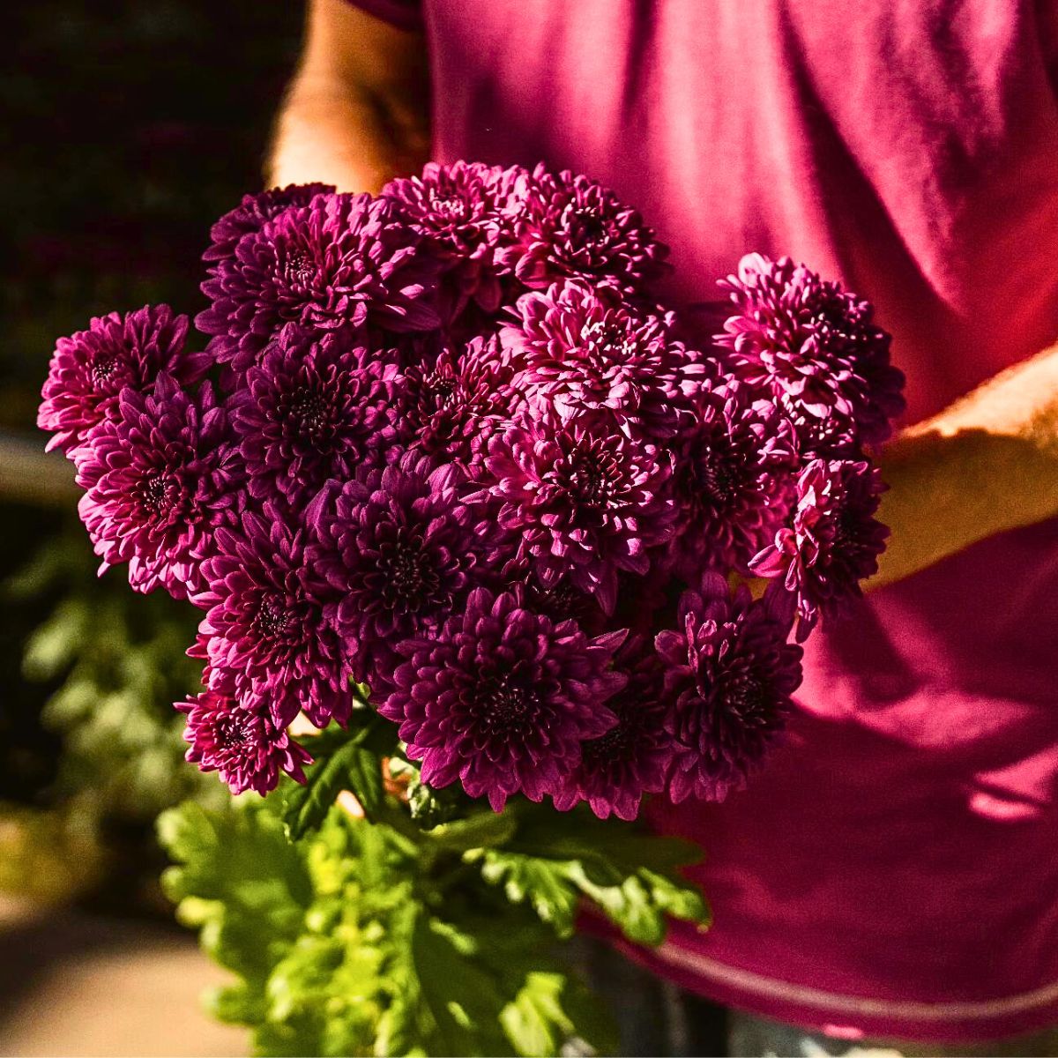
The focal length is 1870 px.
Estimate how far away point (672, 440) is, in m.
0.590
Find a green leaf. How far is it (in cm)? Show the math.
Position in the image: (596, 873)
Endpoints: (483, 852), (702, 898)
Size in the image = sqrt((702 - 483)^2 + (898 - 852)^2) = 224 px
True size ≈ 8.9 cm
Distance = focal length * true size / size in the image = 1870 * 8.9 / 224 = 74.3 cm
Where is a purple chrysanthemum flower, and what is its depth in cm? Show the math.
Position in the image: (319, 277)
Endpoints: (199, 313), (428, 254)
Size in the image = sqrt((428 - 199)^2 + (313 - 254)^2) = 236 px
True size ≈ 7.7 cm
Distance = focal length * true size / size in the image = 1870 * 7.7 / 236 = 61.0 cm
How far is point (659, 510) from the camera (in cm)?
57.8
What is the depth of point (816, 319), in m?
0.627
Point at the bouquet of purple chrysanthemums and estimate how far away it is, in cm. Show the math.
Position in the image: (483, 486)
Endpoints: (39, 422), (883, 543)
Size in the image = sqrt((883 - 39)^2 + (543 - 422)^2) = 853 px
True size ≈ 26.8 cm
Distance = focal length * true size / size in the image = 1870 * 26.8 / 853 = 58.8 cm
